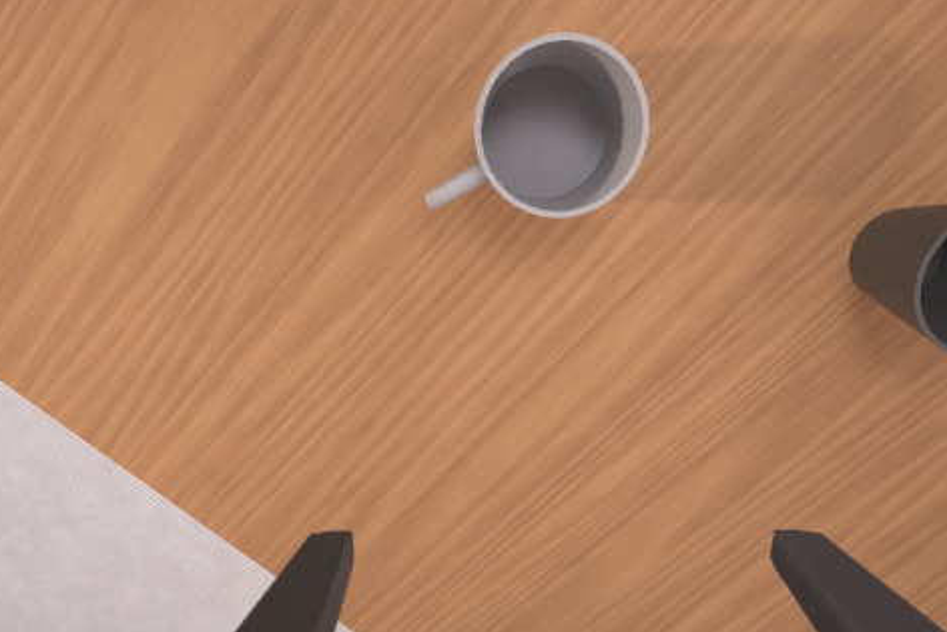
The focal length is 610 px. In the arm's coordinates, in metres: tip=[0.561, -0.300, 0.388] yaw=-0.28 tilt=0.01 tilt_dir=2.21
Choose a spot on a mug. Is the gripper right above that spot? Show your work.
Mug: pixel (556, 127)
Spot straight below the gripper: (503, 247)
Error right in the picture ≈ 0.032 m
Error up in the picture ≈ 0.073 m
Picture right, in the arm's axes = (cos(yaw), sin(yaw)) = (cos(-0.28), sin(-0.28)) = (0.961, -0.276)
Picture up, in the arm's axes = (-sin(yaw), cos(yaw)) = (0.276, 0.961)
Move = error right * picture right + error up * picture up = 0.032 * (0.961, -0.276) + 0.073 * (0.276, 0.961) = (0.051, 0.061) m
New position = tip + move = (0.561, -0.300) + (0.051, 0.061) = (0.612, -0.239) m
Distance to move = sqrt(0.051^2 + 0.061^2) = 0.080 m
Lined up (within 0.02 m)? 0.080 >= 0.02, so no
